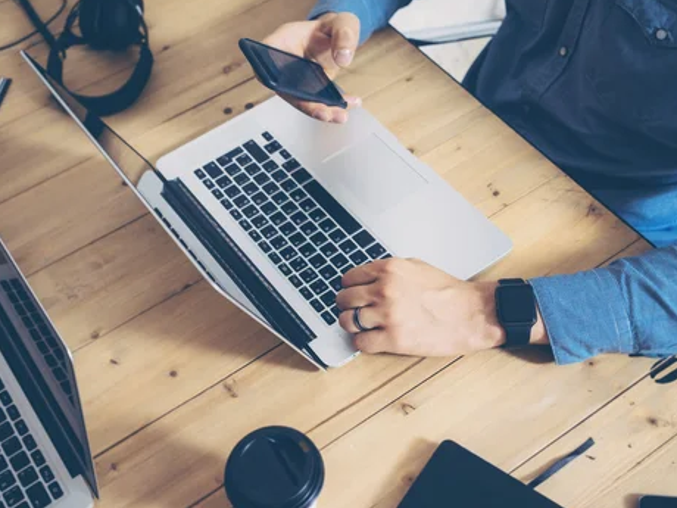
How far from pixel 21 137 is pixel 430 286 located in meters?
0.67

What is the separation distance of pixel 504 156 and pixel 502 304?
0.87ft

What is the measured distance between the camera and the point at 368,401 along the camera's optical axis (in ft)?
2.68

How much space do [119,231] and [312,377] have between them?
0.35 meters

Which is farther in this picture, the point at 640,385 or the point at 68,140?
the point at 68,140

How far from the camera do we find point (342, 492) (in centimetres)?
76

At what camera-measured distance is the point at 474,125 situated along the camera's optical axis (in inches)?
40.4

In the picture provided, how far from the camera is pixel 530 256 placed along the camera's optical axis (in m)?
0.91

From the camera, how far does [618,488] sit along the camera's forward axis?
2.48ft

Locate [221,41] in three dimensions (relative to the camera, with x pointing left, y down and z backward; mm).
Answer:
(193, -349, -1130)

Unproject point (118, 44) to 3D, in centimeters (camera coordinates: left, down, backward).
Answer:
(35, -34, -110)

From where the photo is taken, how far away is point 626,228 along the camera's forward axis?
3.08ft

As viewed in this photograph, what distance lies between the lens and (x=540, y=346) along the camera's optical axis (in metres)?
0.85

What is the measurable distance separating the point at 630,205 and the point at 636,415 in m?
0.44

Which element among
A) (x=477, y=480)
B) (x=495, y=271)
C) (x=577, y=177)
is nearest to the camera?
(x=477, y=480)

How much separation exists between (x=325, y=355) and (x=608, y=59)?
0.61m

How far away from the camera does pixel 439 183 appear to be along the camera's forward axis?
0.96 m

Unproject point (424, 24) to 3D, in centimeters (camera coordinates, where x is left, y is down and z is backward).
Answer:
(-31, -81, -244)

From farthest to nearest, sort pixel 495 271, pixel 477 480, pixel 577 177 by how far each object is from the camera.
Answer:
pixel 577 177, pixel 495 271, pixel 477 480

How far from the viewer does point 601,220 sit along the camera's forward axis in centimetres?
94

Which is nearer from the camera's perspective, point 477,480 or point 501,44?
point 477,480

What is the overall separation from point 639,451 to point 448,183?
42 cm

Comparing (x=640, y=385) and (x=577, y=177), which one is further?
(x=577, y=177)
